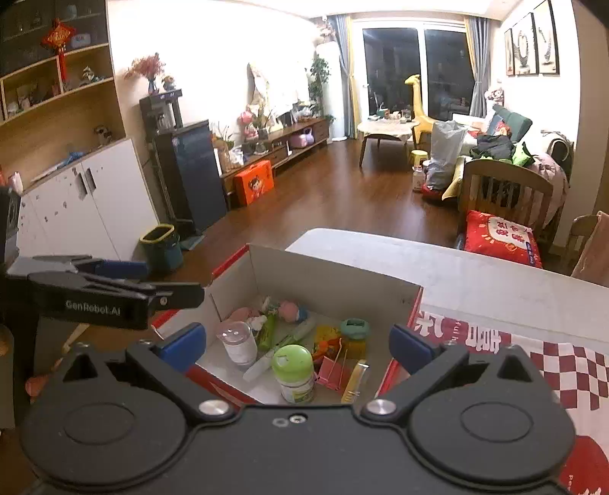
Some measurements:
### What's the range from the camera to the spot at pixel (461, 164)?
about 1.86 metres

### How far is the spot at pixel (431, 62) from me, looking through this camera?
about 3.27 metres

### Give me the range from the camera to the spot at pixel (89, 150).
about 1.53 metres

